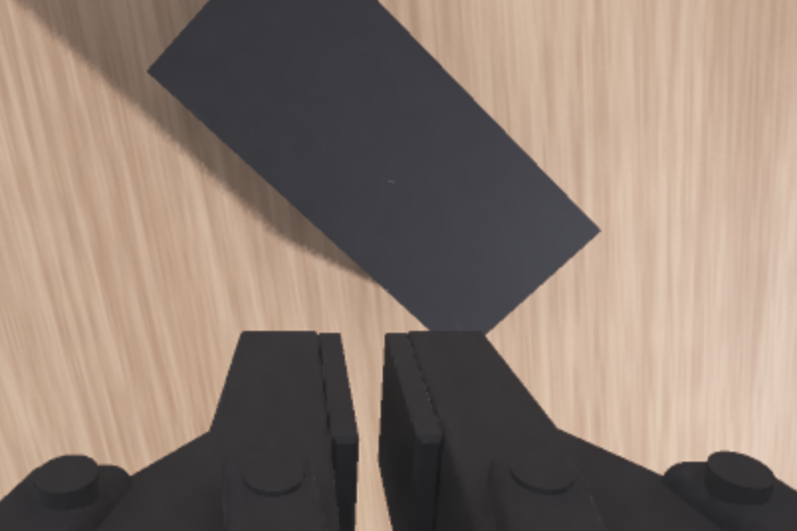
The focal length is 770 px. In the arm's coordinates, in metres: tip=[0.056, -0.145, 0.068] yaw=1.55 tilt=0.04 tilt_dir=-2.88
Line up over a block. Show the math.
Block: pixel (371, 137)
Where the gripper would land: (323, 208)
Gap right in the image: about 0.008 m
Gap up in the image: about 0.020 m
Image right, in the arm's axes = (cos(yaw), sin(yaw)) = (cos(1.55), sin(1.55)) = (0.021, 1.000)
Image up, in the arm's axes = (-sin(yaw), cos(yaw)) = (-1.000, 0.021)
Move = gap right * image right + gap up * image up = 0.008 * (0.021, 1.000) + 0.020 * (-1.000, 0.021) = (-0.020, 0.008) m
New position = tip + move = (0.056, -0.145) + (-0.020, 0.008) = (0.036, -0.137) m
Distance to move = sqrt((-0.020)^2 + 0.008^2) = 0.022 m
Lined up before the move (within 0.02 m)? 0.022 >= 0.02, so no
